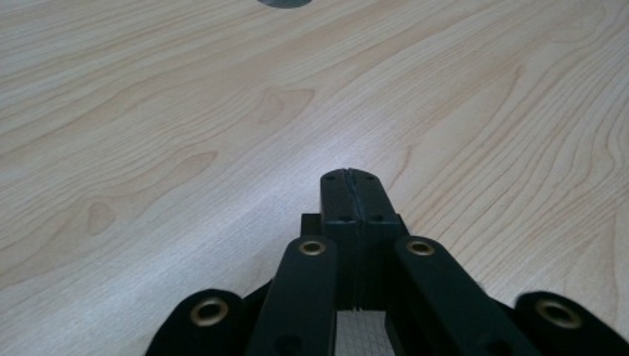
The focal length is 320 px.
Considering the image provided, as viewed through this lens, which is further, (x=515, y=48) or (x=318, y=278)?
(x=515, y=48)

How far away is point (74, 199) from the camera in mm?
142

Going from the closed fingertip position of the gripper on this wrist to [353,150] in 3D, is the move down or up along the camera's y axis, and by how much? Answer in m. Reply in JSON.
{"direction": "up", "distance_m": 0.021}

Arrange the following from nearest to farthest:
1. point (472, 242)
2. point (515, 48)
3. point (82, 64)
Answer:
point (472, 242) → point (82, 64) → point (515, 48)

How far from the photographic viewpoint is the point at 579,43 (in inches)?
9.25

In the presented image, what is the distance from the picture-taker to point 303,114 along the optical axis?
6.98 inches

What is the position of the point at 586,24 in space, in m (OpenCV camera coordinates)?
(0.212, -0.119, 0.247)

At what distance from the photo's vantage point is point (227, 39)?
198 mm

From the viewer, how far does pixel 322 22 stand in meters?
0.215

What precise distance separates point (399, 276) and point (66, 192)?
150 millimetres

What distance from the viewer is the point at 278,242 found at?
0.469 ft

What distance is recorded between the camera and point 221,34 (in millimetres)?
200

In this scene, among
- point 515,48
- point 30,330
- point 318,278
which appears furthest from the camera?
point 515,48

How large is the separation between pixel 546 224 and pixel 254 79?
174 millimetres

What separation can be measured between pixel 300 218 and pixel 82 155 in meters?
0.109

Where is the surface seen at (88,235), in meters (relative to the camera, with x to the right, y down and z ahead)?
(-0.096, 0.025, 0.136)

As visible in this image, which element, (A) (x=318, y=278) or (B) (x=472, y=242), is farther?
(B) (x=472, y=242)

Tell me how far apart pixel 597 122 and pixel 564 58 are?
5.6cm

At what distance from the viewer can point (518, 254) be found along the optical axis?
15.2cm

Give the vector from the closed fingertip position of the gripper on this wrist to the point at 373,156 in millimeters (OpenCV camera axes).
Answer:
(21, -18, 57)

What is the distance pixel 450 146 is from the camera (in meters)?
0.178

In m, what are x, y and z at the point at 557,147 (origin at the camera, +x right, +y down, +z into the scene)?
(0.142, -0.018, 0.186)

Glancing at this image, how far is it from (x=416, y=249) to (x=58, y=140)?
17.2 centimetres

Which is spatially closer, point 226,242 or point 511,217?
point 226,242

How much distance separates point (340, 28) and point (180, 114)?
119 millimetres

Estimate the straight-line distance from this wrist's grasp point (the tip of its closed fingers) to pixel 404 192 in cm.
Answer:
6.0

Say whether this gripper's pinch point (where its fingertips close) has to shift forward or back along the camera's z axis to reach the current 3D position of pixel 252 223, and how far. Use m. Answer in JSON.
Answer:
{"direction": "forward", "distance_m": 0.033}
